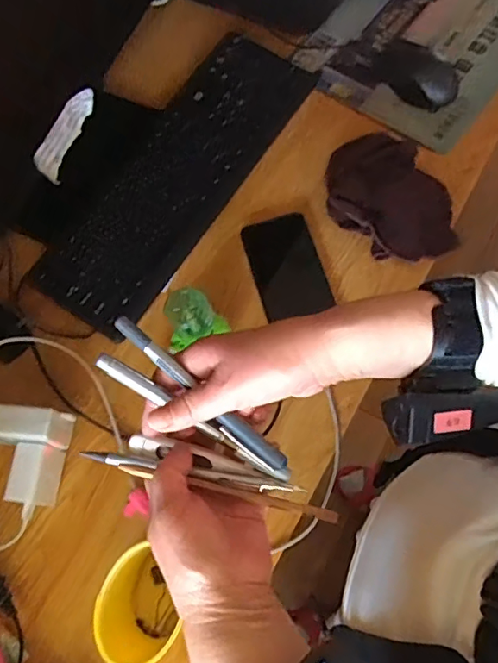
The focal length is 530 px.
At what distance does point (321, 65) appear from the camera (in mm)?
728

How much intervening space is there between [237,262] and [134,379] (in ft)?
1.047

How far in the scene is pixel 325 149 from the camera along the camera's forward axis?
66.8cm

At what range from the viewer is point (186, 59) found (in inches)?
29.87

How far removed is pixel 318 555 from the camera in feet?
3.891

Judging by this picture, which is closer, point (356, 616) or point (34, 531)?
point (356, 616)

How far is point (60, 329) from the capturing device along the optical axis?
1.950 ft

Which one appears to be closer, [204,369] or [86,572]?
[204,369]

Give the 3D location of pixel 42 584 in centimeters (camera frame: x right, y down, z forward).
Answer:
(-20.5, 25.1, 50.2)

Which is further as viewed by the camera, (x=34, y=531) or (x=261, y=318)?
(x=261, y=318)

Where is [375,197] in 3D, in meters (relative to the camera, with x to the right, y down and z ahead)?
(0.140, -0.148, 0.609)

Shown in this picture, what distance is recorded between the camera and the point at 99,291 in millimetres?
584

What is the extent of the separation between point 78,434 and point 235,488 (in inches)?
10.59

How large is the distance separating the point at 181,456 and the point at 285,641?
0.412 ft

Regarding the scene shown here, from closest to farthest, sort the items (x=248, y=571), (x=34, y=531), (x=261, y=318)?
(x=248, y=571) → (x=34, y=531) → (x=261, y=318)

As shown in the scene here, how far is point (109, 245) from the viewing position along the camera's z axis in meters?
0.605

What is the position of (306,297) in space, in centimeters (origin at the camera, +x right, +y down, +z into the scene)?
(6.4, -3.7, 60.7)

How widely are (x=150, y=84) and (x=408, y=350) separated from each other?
64.1 cm

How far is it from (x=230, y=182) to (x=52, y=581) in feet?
1.590

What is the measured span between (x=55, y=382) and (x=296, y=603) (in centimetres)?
87.8

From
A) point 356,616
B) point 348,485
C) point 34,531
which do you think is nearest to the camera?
point 356,616

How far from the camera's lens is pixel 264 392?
1.000ft

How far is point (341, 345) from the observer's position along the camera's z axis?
297 mm
